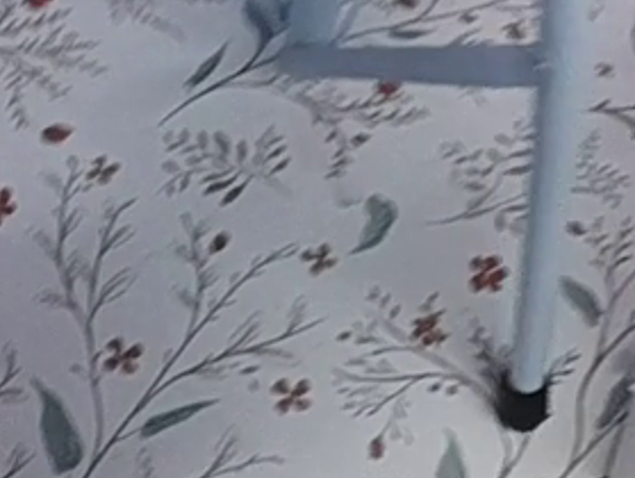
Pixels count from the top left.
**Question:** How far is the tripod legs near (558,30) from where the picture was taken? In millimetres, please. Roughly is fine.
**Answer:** The distance from the camera to the tripod legs near (558,30) is 165 mm.

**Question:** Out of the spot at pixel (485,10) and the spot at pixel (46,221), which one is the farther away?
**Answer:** Between the spot at pixel (485,10) and the spot at pixel (46,221), the object deeper in the scene is the spot at pixel (485,10).

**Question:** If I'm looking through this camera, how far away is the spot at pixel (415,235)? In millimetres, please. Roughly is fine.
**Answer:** The estimated depth of the spot at pixel (415,235) from the camera is 310 mm.

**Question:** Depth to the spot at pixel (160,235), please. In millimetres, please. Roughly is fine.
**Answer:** From the viewpoint of this photo, the spot at pixel (160,235) is 295 mm away.

